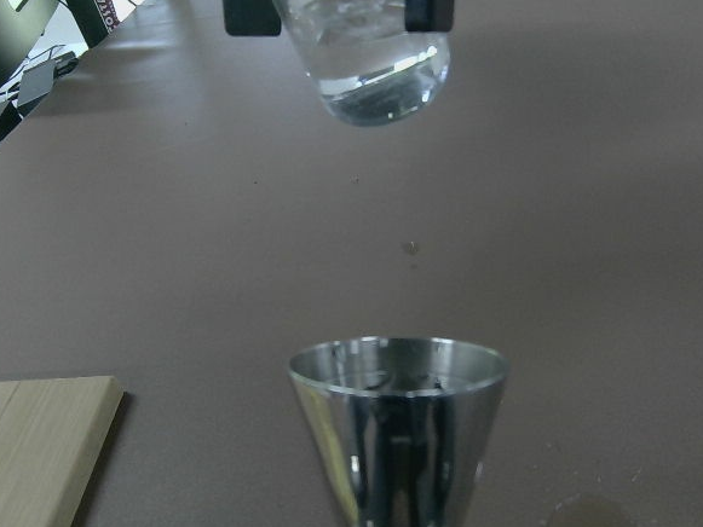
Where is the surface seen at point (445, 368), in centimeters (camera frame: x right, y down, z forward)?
(2.3, 2.5, 13.6)

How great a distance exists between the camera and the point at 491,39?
0.667 metres

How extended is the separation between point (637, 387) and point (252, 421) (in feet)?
0.701

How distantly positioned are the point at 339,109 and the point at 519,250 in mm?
265

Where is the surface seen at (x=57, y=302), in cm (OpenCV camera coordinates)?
(-22.6, 3.0, 43.1)

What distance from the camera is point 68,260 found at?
0.470 m

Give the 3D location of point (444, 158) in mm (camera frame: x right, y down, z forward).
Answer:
(82, -92, 496)

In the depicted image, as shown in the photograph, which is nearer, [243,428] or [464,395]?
[464,395]

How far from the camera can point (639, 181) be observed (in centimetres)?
43.0

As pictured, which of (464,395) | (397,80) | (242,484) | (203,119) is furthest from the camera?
(203,119)

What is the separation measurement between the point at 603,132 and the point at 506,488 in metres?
0.341

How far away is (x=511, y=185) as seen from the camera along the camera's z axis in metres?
0.451

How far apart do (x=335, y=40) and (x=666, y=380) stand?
10.34 inches

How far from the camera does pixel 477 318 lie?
1.165ft

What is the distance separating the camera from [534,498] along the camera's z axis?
0.268 metres

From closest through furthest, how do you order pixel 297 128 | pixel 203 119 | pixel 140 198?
pixel 140 198, pixel 297 128, pixel 203 119

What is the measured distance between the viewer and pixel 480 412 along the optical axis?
11.0 cm

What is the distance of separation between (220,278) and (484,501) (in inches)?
9.63

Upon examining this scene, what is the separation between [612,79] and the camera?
55.2 centimetres

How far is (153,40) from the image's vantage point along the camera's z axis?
0.860 m

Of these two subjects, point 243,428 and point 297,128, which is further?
point 297,128

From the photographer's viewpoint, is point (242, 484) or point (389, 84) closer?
point (389, 84)
